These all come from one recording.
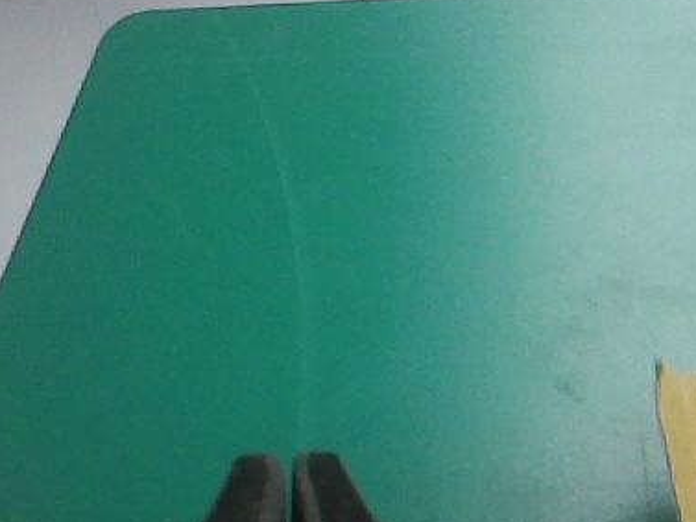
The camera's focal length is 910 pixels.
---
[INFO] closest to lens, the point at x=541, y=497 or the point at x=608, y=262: The point at x=541, y=497
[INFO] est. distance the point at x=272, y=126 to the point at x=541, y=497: 10.9 in
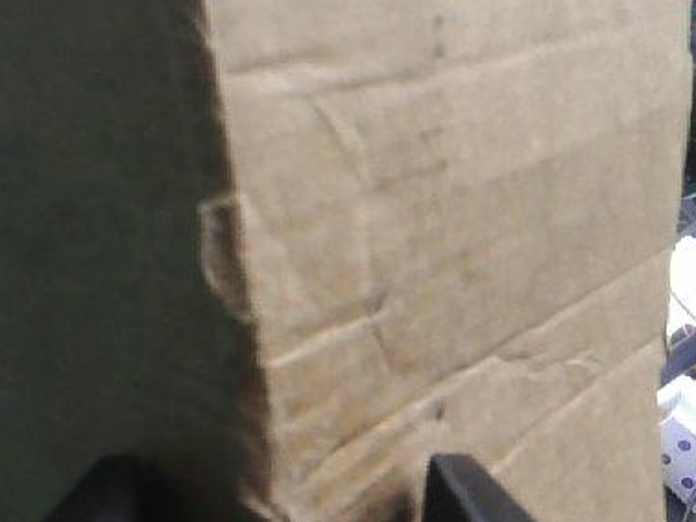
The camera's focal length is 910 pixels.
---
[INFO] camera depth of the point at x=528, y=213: 5.6 in
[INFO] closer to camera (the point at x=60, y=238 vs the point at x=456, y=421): The point at x=60, y=238
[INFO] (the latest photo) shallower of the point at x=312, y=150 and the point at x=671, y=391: The point at x=312, y=150
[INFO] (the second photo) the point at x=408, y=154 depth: 4.5 in
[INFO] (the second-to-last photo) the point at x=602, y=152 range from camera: 20.1 in
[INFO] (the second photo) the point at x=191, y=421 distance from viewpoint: 4.0 in
